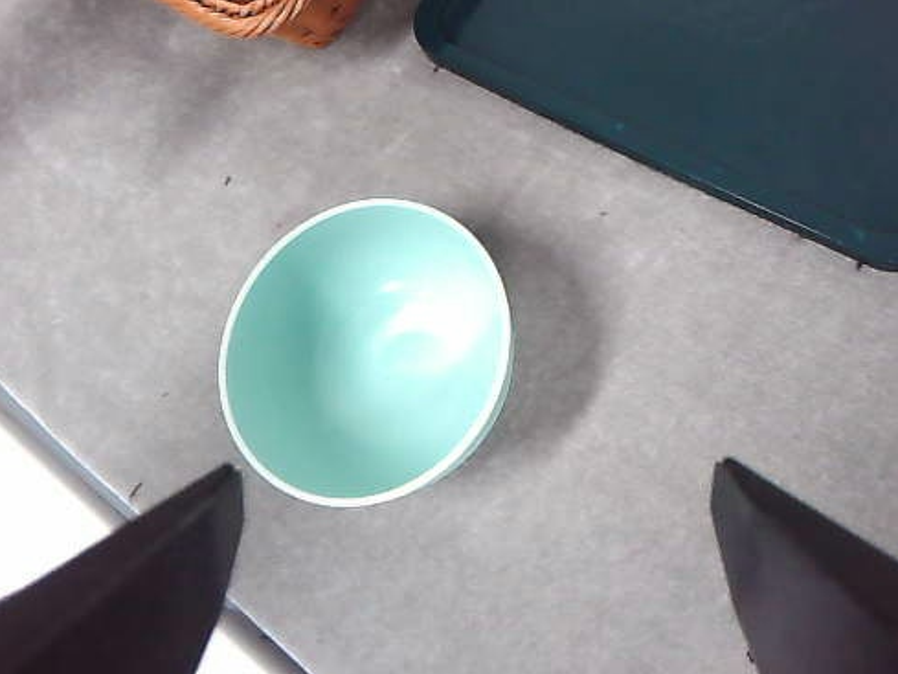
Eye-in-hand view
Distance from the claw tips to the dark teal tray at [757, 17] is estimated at 31 centimeters.
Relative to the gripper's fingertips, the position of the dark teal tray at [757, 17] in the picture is higher.
